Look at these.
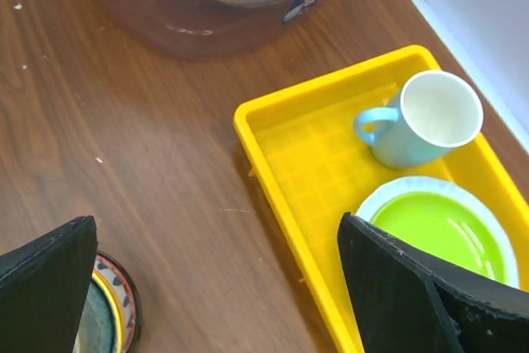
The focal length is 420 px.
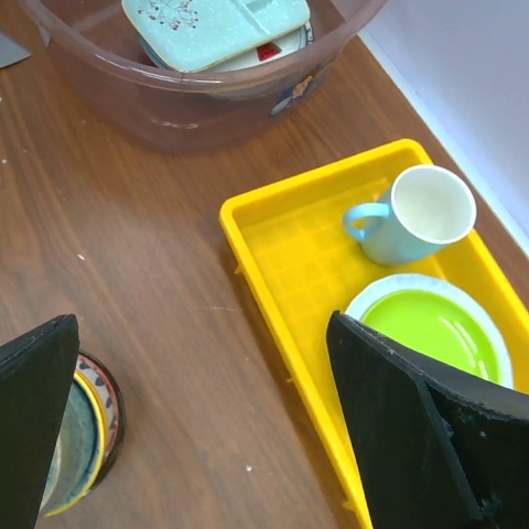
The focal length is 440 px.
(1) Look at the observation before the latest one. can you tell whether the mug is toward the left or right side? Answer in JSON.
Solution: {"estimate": "right"}
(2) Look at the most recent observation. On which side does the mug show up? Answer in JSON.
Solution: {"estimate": "right"}
